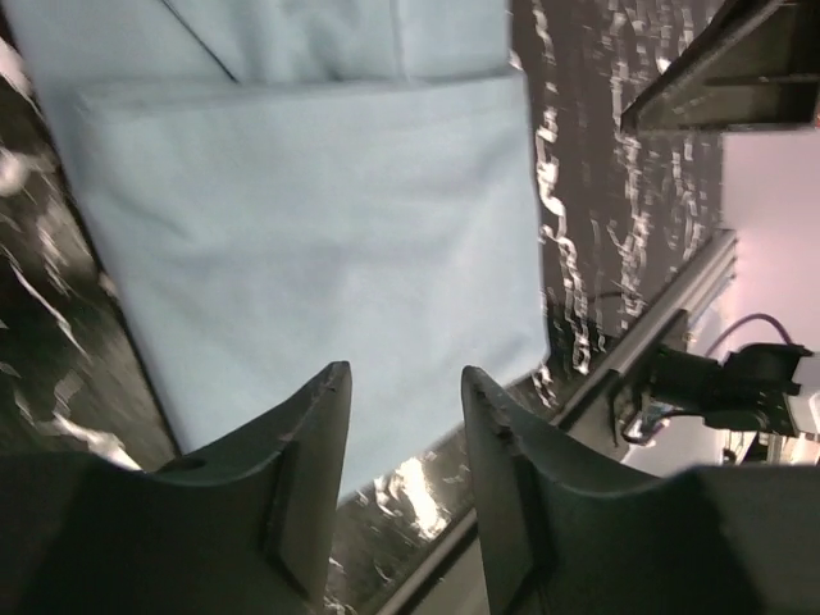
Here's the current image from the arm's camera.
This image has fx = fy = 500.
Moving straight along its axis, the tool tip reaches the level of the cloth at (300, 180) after 115 millimetres.
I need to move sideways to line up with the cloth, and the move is 51 millimetres left.
